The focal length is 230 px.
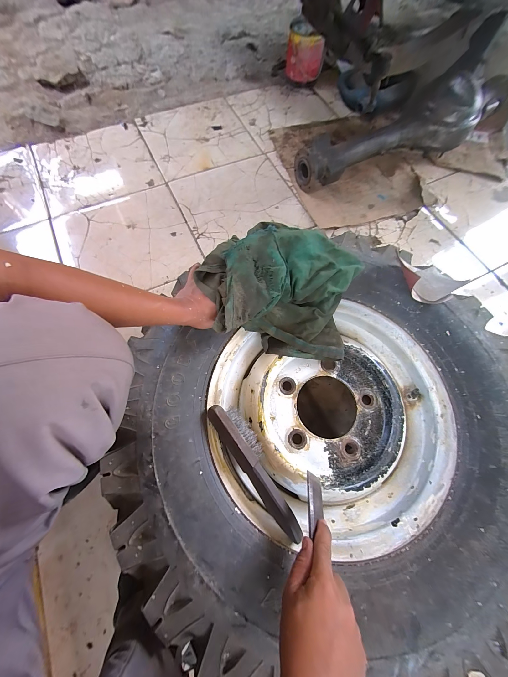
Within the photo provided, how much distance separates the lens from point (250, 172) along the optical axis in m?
0.844

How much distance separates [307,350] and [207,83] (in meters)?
1.320

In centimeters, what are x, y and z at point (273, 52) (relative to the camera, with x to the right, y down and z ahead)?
(9.5, -137.1, 109.2)

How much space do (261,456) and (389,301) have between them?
390mm

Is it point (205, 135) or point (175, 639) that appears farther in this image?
point (205, 135)

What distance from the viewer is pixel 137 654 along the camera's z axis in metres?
0.285

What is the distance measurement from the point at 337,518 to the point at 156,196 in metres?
1.023

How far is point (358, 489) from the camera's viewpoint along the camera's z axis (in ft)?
1.258

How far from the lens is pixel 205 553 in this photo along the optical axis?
1.020 ft

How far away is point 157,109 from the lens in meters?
0.949

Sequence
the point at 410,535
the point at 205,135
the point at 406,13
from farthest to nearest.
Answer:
the point at 406,13 → the point at 205,135 → the point at 410,535

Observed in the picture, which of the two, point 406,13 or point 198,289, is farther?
point 406,13

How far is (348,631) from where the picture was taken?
222mm

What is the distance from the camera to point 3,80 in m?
0.992

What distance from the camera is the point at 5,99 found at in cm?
93.7

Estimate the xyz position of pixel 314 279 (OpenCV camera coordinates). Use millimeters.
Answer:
(110, -106, 411)

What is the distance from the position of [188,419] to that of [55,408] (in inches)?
9.91

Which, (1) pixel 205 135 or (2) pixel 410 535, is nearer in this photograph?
(2) pixel 410 535

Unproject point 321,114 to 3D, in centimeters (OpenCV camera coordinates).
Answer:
(28.9, -96.4, 97.9)

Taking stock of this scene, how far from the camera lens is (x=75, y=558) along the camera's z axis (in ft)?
1.536

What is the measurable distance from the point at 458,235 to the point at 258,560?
1075mm

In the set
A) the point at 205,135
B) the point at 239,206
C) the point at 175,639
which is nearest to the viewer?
the point at 175,639

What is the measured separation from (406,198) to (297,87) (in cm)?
71.2
